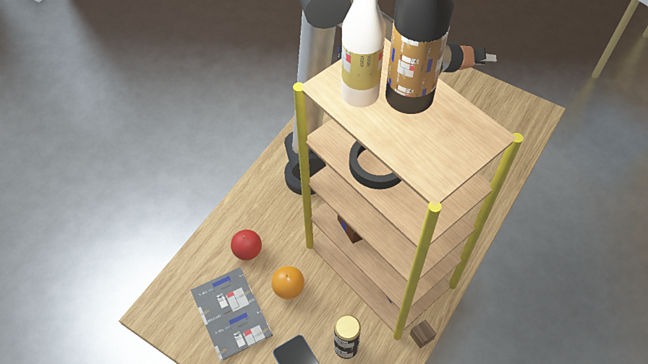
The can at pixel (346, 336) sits 1.17 m from the camera.
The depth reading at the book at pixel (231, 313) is 1.32 m.
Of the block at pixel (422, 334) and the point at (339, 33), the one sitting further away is the point at (339, 33).
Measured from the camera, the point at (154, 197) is 2.29 m away.
